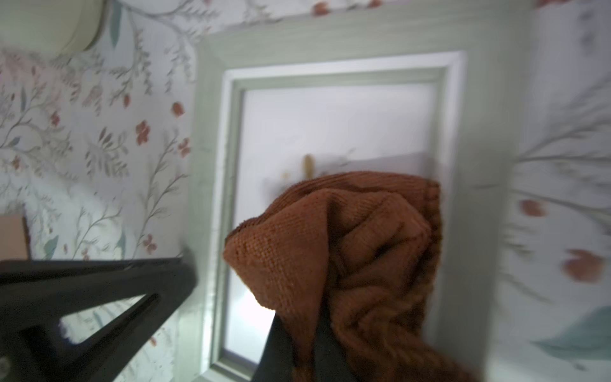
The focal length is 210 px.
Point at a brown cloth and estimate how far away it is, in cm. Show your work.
Location: (342, 244)
Edges: (259, 303), (435, 271)
Size in the image = √((435 - 259)² + (303 - 271)²) = 179 px
True size ≈ 7.1 cm
Distance = focal length × true size / size in the image = 210 × 7.1 / 179 = 8.3 cm
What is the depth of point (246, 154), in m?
0.132
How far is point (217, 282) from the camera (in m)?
0.141
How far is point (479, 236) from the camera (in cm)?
9.1
